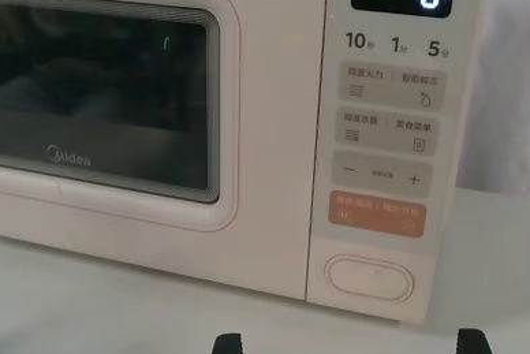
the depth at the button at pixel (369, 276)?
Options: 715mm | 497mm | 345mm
345mm
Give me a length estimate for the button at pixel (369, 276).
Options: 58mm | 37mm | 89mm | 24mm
58mm
